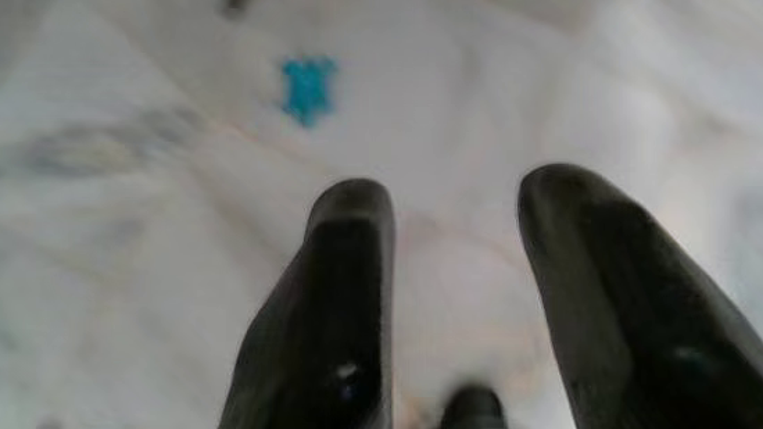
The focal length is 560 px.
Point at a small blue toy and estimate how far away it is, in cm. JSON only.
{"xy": [310, 75], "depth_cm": 72.3}
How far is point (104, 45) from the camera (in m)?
0.81
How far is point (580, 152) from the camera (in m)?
0.66
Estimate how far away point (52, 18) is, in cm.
83.1
